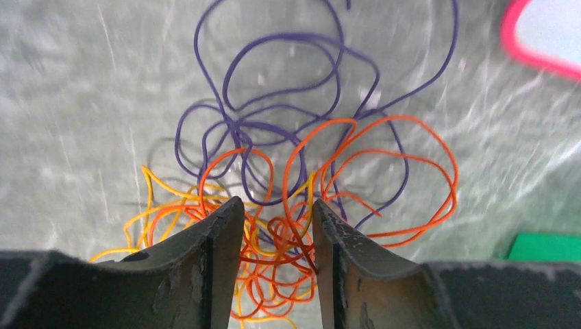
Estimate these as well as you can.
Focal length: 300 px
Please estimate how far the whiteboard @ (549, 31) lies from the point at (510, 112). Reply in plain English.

Going straight from the whiteboard @ (549, 31) to the point at (510, 112) covers 5.0cm.

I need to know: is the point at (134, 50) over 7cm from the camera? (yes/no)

Yes

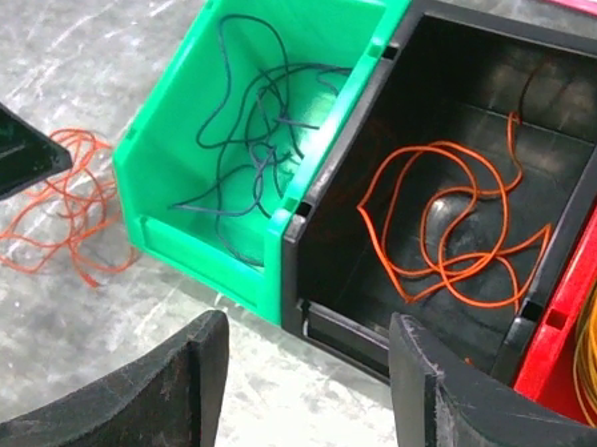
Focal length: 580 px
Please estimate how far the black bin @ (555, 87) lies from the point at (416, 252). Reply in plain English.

Going straight from the black bin @ (555, 87) to the point at (416, 252) covers 11.2cm.

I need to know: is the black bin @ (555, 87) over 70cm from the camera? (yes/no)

No

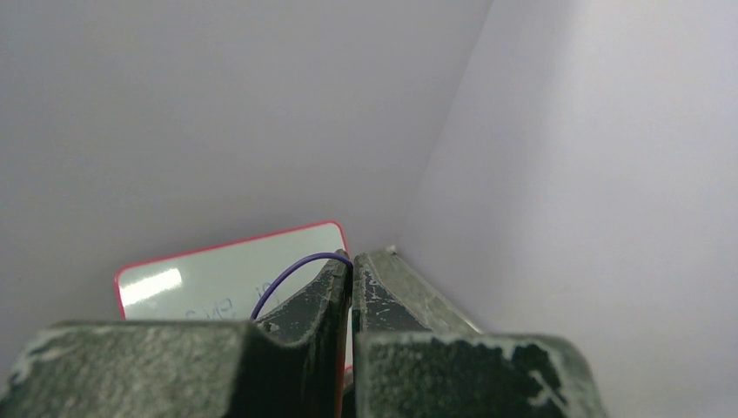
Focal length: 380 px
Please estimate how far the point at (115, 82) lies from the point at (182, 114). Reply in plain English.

Going straight from the point at (115, 82) to the point at (182, 114) covers 9.3cm.

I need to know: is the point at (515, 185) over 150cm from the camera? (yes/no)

No

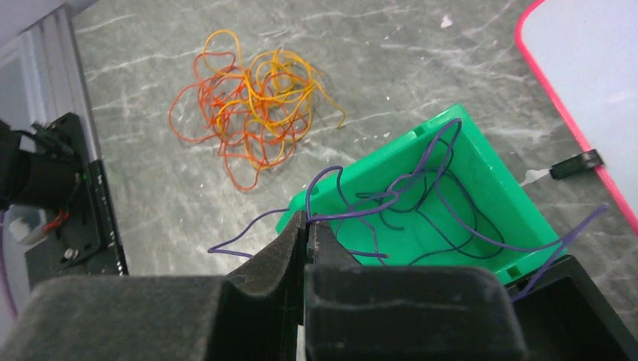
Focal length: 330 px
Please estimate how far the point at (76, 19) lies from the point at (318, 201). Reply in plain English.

Going straight from the point at (76, 19) to the point at (318, 201) covers 51.1cm.

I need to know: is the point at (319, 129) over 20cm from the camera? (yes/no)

Yes

